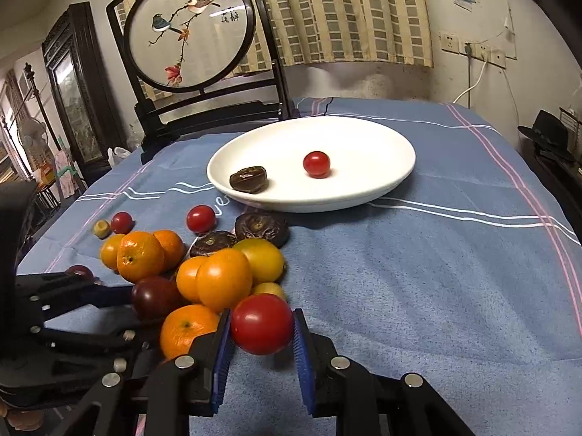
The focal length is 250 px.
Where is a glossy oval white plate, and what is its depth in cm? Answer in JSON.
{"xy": [372, 158], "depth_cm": 27.8}
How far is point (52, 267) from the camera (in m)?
0.292
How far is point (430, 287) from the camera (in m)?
0.147
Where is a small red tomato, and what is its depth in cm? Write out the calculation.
Location: (262, 319)
Endpoints: (230, 324), (293, 324)
Span in the image = 293 − 230 = 63 px
Physical span ≈ 2.8 cm
Distance = focal length × physical span ÷ span in the image = 250 × 2.8 ÷ 63 = 11.1 cm
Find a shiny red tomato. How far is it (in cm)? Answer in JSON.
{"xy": [200, 220], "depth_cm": 23.8}
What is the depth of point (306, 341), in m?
0.088
